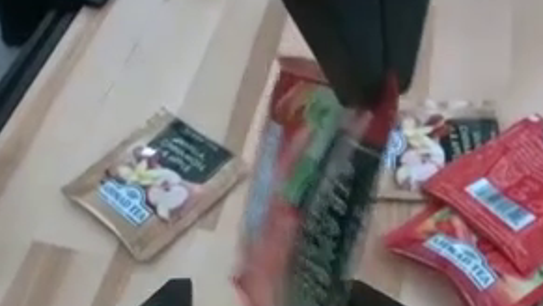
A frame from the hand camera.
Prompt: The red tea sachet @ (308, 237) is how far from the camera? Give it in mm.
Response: ~109 millimetres

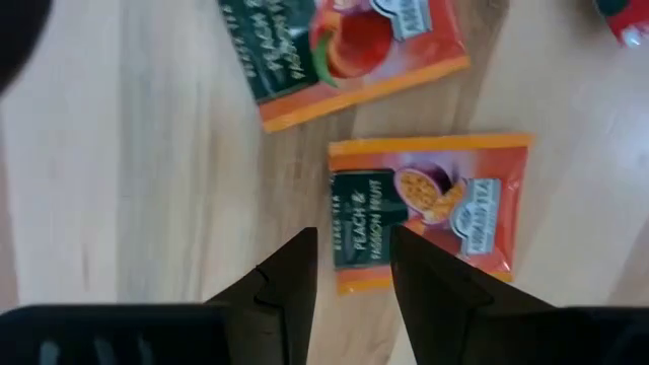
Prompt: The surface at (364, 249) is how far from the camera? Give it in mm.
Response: ~135 millimetres

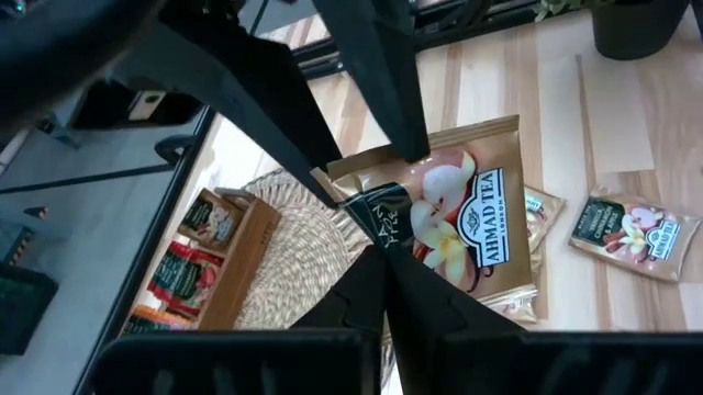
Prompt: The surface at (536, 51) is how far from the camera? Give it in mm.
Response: ~420 millimetres

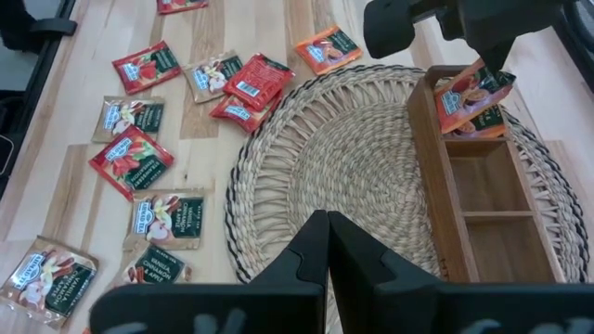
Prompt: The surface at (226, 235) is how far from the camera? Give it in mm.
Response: ~307 millimetres

